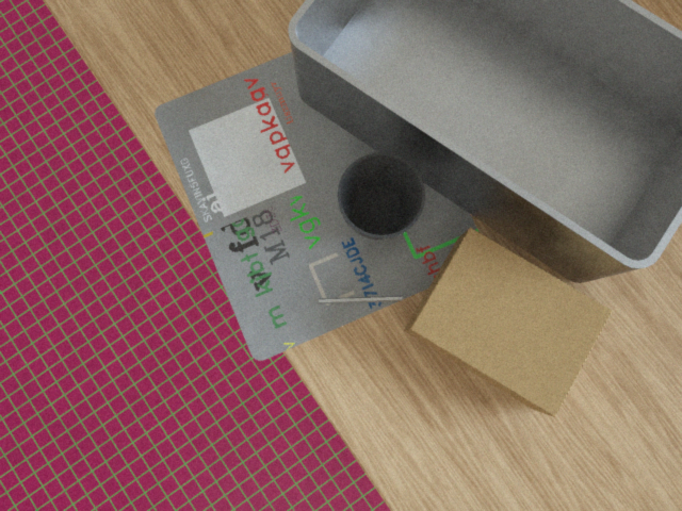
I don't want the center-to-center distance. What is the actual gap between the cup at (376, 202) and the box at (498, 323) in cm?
4.3
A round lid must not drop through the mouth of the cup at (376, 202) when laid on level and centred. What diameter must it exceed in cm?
7.1
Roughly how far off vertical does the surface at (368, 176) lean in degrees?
15
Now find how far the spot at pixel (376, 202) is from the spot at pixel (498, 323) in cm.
16.2
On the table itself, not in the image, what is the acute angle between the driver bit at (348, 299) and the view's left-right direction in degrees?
2
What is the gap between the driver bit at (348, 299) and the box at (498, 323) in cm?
1.5
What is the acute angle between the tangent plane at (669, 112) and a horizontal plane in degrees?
90
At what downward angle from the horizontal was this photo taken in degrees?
81
